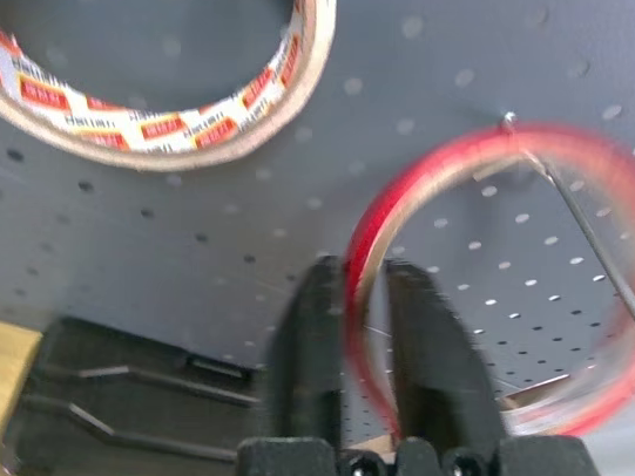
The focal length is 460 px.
Prompt: depth from camera for the spot at pixel x=627, y=158
Give it in cm.
Response: 17.4cm, roughly.

Prompt: Looking at this photo, would you say the spot at pixel x=333, y=307 is nearer to the camera than the spot at pixel x=147, y=156?
Response: Yes.

Prompt: How far does the spot at pixel x=486, y=400 lie from the point of view of this shot in cm?
Response: It's about 7.9cm away.

Prompt: What is the direct line distance between the spot at pixel x=25, y=93 and the spot at pixel x=486, y=400 in cm?
Response: Straight line: 13.3cm.

Prompt: Say the depth of the spot at pixel x=156, y=149. Give it in cm.
Response: 14.0cm from the camera.

Prompt: distance from camera to the spot at pixel x=128, y=9 in cm?
Response: Maybe 12.6cm.

Prompt: How far away from the viewer does the spot at pixel x=25, y=93 sit in cm?
Response: Around 12.3cm.

Prompt: If I drew a straight line from the spot at pixel x=333, y=307 to the spot at pixel x=156, y=149, how long would it be in cm?
Response: Roughly 7.7cm in a straight line.

